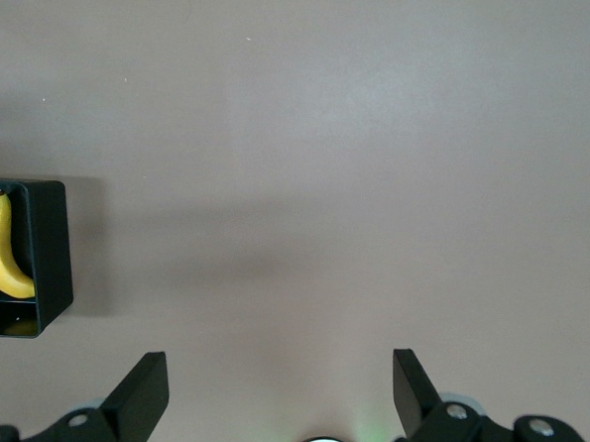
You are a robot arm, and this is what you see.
From the lens, the box wall located at [47, 246] is about 0.608 m away.
The banana located at [1, 256] has a depth from the camera of 0.608 m.
The distance between the lens and the point at [306, 132] is 0.614 m.
